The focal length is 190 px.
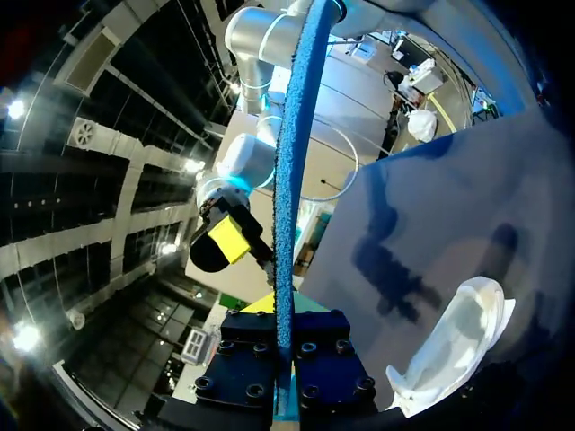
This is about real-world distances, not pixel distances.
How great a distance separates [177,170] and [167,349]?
7105mm

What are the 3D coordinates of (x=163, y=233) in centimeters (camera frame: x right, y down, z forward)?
(-539.1, 56.7, 709.0)

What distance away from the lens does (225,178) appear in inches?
15.05

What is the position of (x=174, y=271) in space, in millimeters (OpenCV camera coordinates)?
(-5098, 2366, 7432)

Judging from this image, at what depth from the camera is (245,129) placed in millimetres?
1944

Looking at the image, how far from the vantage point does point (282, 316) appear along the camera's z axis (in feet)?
0.21

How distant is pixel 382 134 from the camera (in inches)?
82.01

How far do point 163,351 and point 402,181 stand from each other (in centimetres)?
851.4

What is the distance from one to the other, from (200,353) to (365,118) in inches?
163.34

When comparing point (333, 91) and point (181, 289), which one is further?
point (181, 289)

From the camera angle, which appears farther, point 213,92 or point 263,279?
point 213,92

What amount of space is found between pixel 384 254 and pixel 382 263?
0.03 m

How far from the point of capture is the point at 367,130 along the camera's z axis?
2.06 metres

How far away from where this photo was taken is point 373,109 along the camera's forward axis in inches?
79.54

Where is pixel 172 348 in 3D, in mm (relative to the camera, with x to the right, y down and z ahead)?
(-4455, 5044, 5155)

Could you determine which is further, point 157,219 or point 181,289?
point 181,289

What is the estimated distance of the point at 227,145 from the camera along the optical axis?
2.00 m

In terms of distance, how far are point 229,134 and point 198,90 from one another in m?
5.27

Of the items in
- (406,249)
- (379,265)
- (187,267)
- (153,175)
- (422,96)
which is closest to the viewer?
(406,249)

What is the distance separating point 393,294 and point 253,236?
33.7 centimetres

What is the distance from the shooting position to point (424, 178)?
1.270 feet

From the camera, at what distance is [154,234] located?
6.51 m

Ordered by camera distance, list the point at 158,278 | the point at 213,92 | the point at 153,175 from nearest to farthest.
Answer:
1. the point at 153,175
2. the point at 213,92
3. the point at 158,278
